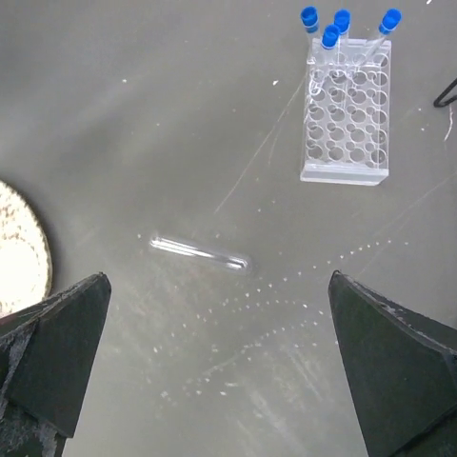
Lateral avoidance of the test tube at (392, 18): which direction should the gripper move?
Left
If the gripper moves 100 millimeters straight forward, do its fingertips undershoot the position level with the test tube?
Yes
